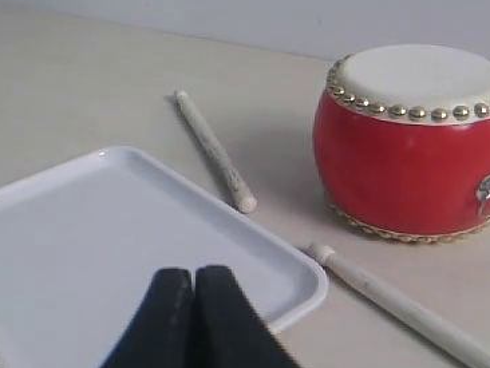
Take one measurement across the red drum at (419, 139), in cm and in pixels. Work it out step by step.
True size ~ 14.5 cm
Endpoints: (419, 44), (419, 241)
Size in the image = 241 - 44 = 197 px
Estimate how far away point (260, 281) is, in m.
0.43
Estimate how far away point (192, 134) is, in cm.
62.6
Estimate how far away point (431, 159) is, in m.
0.41
